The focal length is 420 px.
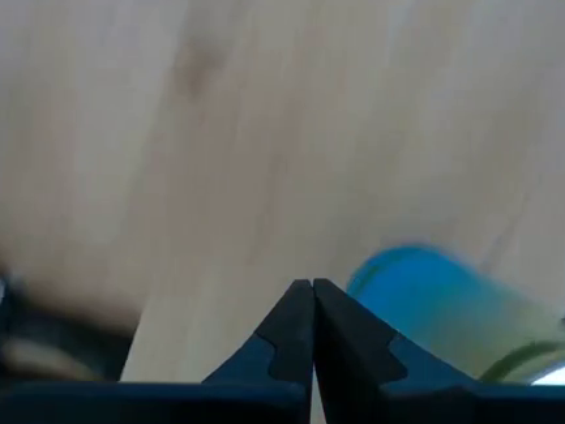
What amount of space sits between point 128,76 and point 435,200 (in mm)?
225

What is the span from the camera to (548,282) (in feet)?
0.679

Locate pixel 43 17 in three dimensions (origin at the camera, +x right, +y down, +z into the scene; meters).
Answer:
(-0.161, -0.131, 0.280)

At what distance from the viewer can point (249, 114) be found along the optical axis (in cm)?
16.9

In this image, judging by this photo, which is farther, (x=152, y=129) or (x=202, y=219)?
(x=152, y=129)

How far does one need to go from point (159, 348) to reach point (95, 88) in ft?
0.658

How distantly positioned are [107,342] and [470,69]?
293mm

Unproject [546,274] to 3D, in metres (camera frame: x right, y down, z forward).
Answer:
(0.127, 0.030, 0.206)

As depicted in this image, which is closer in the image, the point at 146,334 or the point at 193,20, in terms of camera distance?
the point at 146,334

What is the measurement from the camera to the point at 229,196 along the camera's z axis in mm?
174

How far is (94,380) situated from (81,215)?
0.402ft

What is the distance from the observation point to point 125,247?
317 mm

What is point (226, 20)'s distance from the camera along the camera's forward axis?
299 millimetres

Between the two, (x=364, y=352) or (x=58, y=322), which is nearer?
(x=364, y=352)

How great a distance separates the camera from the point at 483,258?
0.199m

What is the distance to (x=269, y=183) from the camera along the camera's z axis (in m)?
0.176

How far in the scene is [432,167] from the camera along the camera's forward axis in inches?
7.34

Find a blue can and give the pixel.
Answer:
(440, 298)
